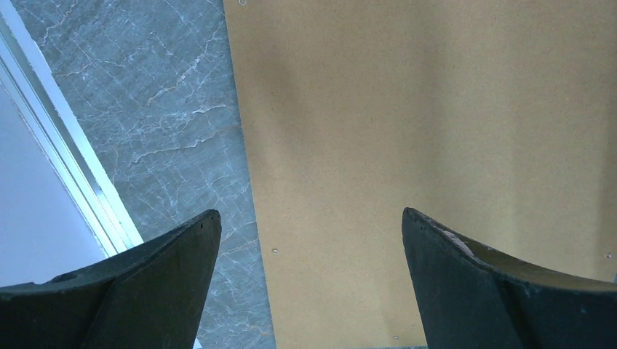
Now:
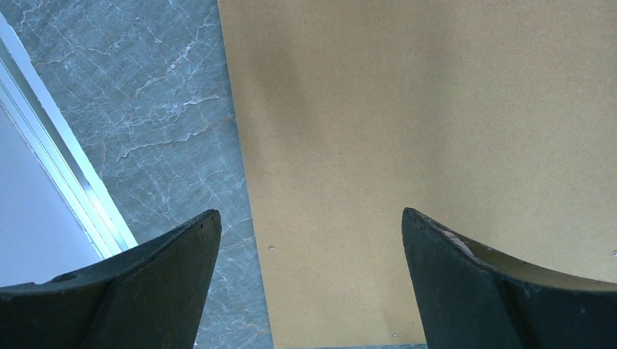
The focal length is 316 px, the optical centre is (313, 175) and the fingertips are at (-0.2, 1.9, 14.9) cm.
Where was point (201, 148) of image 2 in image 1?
[208, 154]
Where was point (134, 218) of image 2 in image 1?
[143, 221]
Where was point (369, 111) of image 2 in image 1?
[367, 118]
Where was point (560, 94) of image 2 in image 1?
[548, 102]
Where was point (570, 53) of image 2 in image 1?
[557, 63]
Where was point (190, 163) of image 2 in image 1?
[198, 168]
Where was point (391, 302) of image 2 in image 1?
[391, 304]
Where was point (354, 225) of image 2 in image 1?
[354, 228]
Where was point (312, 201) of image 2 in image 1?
[314, 205]
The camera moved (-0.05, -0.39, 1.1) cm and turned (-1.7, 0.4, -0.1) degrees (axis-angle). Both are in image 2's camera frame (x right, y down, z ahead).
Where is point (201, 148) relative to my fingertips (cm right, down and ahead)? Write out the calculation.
Match in image 1: (208, 154)
Lens distortion: small
Without the rotation = (208, 154) rotated by (1.7, -0.4, 0.1) degrees = (205, 144)
Shift in x = 205 - 201 = 4 px, too small to triangulate
Depth by eye ~ 22.8 cm
Right of the camera = (x - centre x) * depth / focal length = (201 - 313) * 22.8 / 316 = -8.1 cm
Down from the camera = (y - centre y) * depth / focal length = (148 - 175) * 22.8 / 316 = -1.9 cm
Offset = (right, down, depth) - fingertips = (-8.1, -1.9, 22.8) - (-0.2, 1.9, 14.9) = (-7.9, -3.8, 7.9) cm
Between the fingers? no
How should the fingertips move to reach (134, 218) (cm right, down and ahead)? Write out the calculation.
Match in image 1: (143, 221)
Lens distortion: small
Without the rotation = (143, 221) rotated by (1.7, -0.4, 0.1) degrees = (141, 211)
Shift in x = 141 - 134 = 7 px, too small to triangulate
Depth by eye ~ 25.2 cm
Right of the camera ~ -14.5 cm
Down from the camera ~ 3.5 cm
Offset = (right, down, depth) - fingertips = (-14.5, 3.5, 25.2) - (-0.2, 1.9, 14.9) = (-14.3, 1.6, 10.3) cm
Between the fingers? no
